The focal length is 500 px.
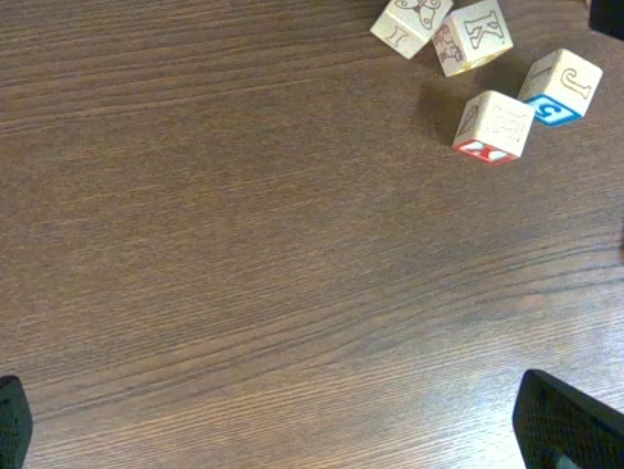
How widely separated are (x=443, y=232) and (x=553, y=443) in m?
0.234

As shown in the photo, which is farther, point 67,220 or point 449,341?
point 449,341

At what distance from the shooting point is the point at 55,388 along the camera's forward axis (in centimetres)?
27.3

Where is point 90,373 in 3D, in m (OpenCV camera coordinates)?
(-0.127, 0.080, 0.277)

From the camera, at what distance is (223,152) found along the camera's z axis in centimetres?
29.1

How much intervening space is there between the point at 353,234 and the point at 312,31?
0.127 metres

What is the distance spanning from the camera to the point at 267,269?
296 millimetres

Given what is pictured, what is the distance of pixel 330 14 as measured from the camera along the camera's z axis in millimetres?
304

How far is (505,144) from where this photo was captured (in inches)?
11.39

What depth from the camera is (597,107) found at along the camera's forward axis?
0.335 meters

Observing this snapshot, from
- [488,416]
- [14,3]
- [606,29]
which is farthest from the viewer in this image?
[488,416]

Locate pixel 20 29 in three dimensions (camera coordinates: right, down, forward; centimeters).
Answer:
(-16.8, -11.8, 27.1)

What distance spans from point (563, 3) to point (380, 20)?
135 mm

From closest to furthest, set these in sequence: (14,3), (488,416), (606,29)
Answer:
(606,29), (14,3), (488,416)

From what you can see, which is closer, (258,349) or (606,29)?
(606,29)

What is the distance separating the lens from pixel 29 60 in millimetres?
272

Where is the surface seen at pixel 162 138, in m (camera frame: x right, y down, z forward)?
(-0.088, -0.057, 0.285)

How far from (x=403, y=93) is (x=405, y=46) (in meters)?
0.028

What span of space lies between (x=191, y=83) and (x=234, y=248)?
0.332 ft

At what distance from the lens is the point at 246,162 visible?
294mm

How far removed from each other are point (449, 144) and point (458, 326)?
4.48 inches

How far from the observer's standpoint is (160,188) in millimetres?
285

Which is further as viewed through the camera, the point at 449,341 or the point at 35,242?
the point at 449,341
